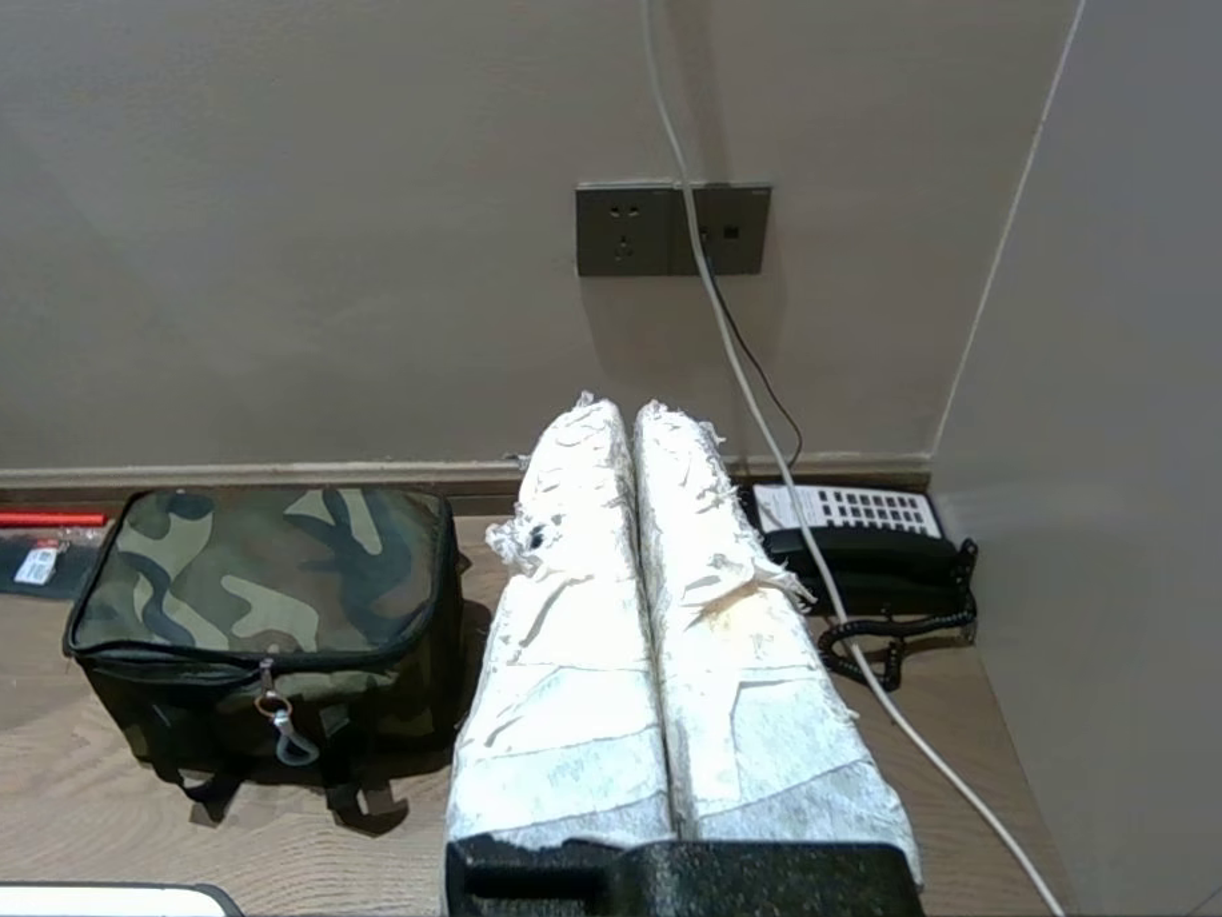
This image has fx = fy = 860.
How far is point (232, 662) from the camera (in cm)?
71.3
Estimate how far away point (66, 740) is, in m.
0.850
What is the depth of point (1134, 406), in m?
0.607
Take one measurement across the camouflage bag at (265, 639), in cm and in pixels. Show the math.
Actual size ~ 26.7 cm
Edge pixels: (261, 774), (270, 488)
Apparent size = sqrt((270 - 261)**2 + (774 - 488)**2) = 286 px
